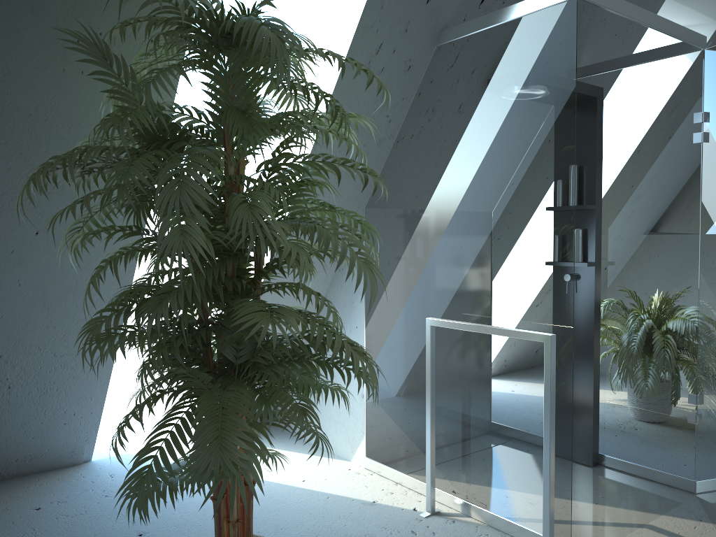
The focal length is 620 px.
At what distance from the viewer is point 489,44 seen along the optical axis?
8.26 feet

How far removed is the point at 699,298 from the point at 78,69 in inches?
108

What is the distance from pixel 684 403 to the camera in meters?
2.93

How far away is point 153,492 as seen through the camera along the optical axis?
169 cm

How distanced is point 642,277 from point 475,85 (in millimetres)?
1323

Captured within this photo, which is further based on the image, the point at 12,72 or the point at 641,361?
the point at 641,361

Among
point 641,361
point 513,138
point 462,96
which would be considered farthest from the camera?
point 641,361

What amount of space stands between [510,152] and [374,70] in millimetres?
695

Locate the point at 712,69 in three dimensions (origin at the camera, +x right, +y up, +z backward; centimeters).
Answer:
(153, 86, -268)

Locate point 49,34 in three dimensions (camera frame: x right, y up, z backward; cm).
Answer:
(-97, 73, -195)

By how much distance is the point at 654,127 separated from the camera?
118 inches

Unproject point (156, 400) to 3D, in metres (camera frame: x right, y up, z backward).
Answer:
(-0.58, -0.38, -1.79)

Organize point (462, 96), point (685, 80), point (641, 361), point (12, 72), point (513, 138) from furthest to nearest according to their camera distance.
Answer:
point (641, 361) > point (685, 80) > point (462, 96) > point (513, 138) > point (12, 72)

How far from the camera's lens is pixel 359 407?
329 cm

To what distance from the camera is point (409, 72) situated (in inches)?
109

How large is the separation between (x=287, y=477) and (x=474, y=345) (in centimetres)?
123

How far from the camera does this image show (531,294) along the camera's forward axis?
2.40 m

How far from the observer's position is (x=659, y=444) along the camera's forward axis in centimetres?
304

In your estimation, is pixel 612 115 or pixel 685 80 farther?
pixel 612 115

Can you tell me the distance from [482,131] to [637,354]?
1.45 m

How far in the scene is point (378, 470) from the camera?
317cm

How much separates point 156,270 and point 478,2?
1859mm
